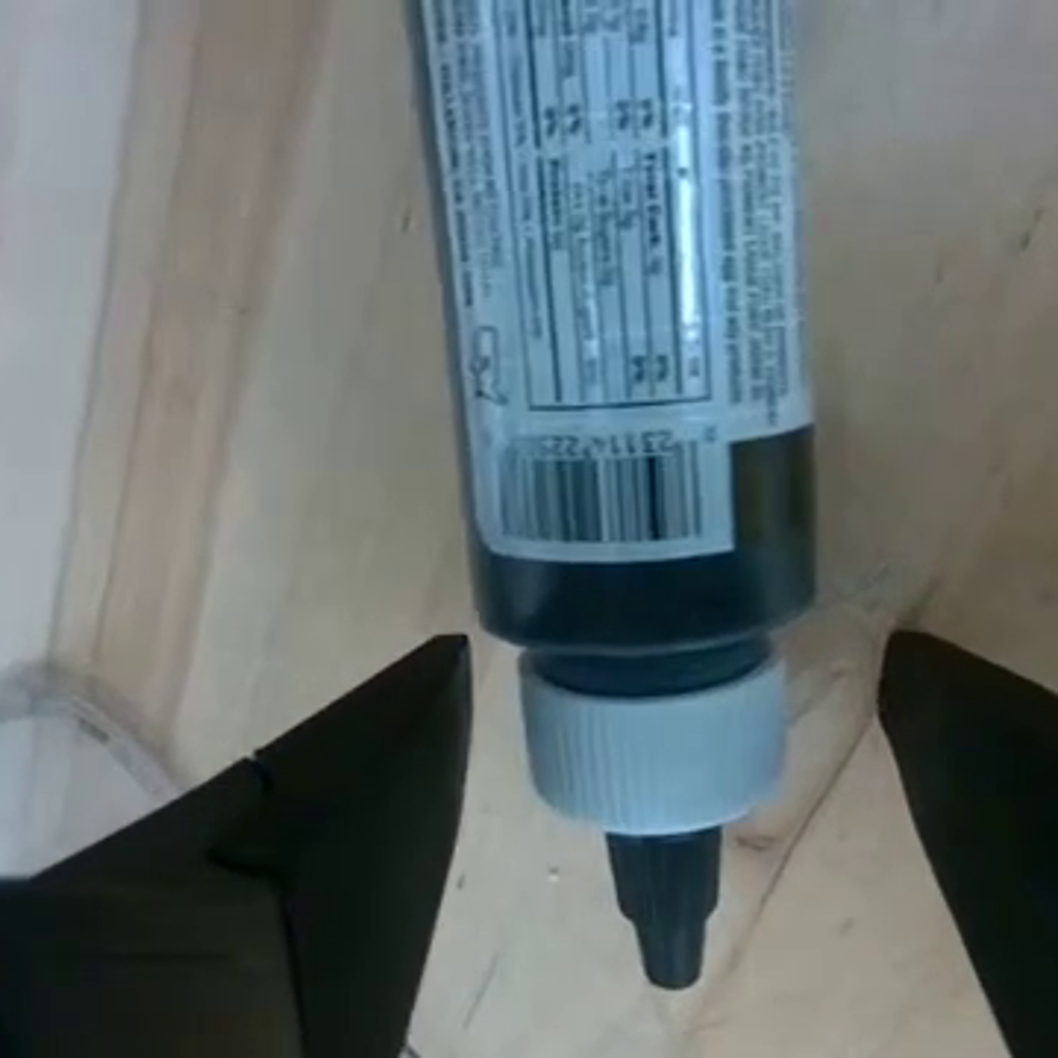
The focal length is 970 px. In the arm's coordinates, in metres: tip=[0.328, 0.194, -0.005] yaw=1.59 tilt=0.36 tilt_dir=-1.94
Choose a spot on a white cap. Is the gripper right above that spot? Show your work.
White cap: at (650, 739)
Spot straight below the gripper: (712, 695)
Offset right in the picture: about -0.001 m
Offset up in the picture: about 0.003 m
Picture right, in the arm's axes = (cos(yaw), sin(yaw)) = (cos(1.59), sin(1.59)) = (-0.019, 1.000)
Picture up, in the arm's axes = (-sin(yaw), cos(yaw)) = (-1.000, -0.019)
Move = offset right * picture right + offset up * picture up = -0.001 * (-0.019, 1.000) + 0.003 * (-1.000, -0.019) = (-0.003, -0.001) m
New position = tip + move = (0.328, 0.194) + (-0.003, -0.001) = (0.325, 0.193) m
Distance to move = sqrt((-0.003)^2 + (-0.001)^2) = 0.003 m
Lined up (within 0.02 m)? 0.003 < 0.02, so yes
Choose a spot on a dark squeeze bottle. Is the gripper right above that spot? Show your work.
Dark squeeze bottle: at (606, 295)
Spot straight below the gripper: (712, 695)
Offset right in the picture: about -0.003 m
Offset up in the picture: about 0.043 m
Picture right, in the arm's axes = (cos(yaw), sin(yaw)) = (cos(1.59), sin(1.59)) = (-0.019, 1.000)
Picture up, in the arm's axes = (-sin(yaw), cos(yaw)) = (-1.000, -0.019)
Move = offset right * picture right + offset up * picture up = -0.003 * (-0.019, 1.000) + 0.043 * (-1.000, -0.019) = (-0.043, -0.004) m
New position = tip + move = (0.328, 0.194) + (-0.043, -0.004) = (0.285, 0.190) m
Distance to move = sqrt((-0.043)^2 + (-0.004)^2) = 0.043 m
Lined up (within 0.02 m)? 0.043 >= 0.02, so no
